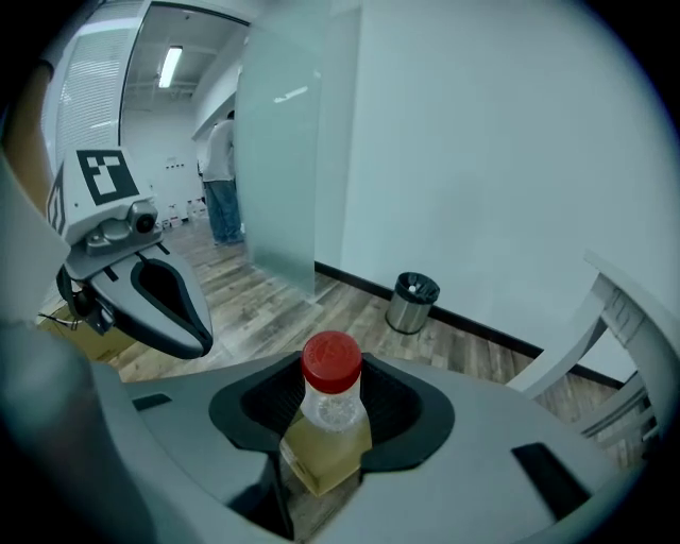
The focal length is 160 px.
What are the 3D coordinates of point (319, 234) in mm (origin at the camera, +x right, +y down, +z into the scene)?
(-156, -305, 1231)

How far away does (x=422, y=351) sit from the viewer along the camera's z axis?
0.777 m

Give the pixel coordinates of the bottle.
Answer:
(327, 415)

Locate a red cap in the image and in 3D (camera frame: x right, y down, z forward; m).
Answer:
[332, 359], at (-0.004, 0.053, 0.092)

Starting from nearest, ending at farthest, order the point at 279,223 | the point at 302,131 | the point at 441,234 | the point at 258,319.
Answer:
the point at 302,131 < the point at 441,234 < the point at 258,319 < the point at 279,223

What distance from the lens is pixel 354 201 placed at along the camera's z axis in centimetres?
97.4

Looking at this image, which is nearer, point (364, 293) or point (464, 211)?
point (464, 211)

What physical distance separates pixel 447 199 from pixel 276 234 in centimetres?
106.0

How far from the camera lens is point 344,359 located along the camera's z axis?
0.092 meters

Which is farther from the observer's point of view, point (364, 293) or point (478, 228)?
point (364, 293)

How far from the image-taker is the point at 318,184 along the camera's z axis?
105.3cm

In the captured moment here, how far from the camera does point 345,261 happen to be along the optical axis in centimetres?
121.2

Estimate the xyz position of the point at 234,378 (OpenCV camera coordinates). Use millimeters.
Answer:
(-51, 52, 62)

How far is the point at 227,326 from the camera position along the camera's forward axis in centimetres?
81.3

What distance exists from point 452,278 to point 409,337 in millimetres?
429

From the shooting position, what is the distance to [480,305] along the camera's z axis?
2.579 ft

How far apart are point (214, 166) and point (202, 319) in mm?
2147

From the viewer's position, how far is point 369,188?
35.04 inches

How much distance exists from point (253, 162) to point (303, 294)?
1.012m
